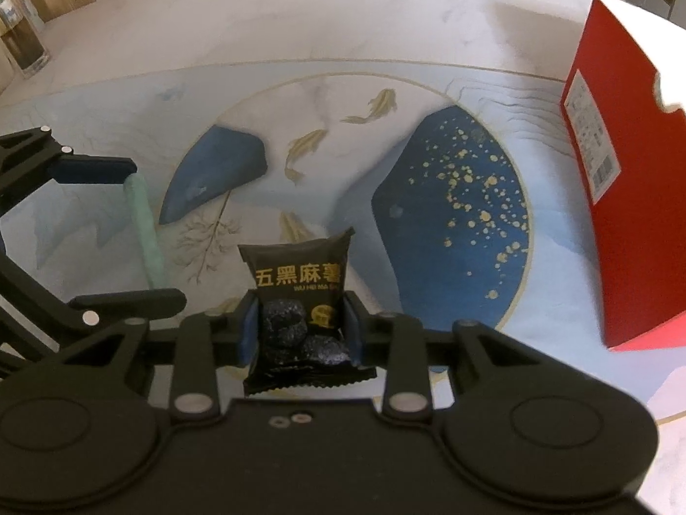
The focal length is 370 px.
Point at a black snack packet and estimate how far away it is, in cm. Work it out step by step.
Pixel: (298, 279)
Edge pixels: (288, 243), (310, 385)
Size in the image = sqrt((310 - 288)^2 + (385 - 243)^2) = 144 px
True size ≈ 5.7 cm
Depth = focal length * true size / size in the image = 370 * 5.7 / 144 = 14.6 cm
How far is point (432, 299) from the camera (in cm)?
18.3
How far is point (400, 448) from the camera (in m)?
0.046
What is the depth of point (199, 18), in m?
0.400
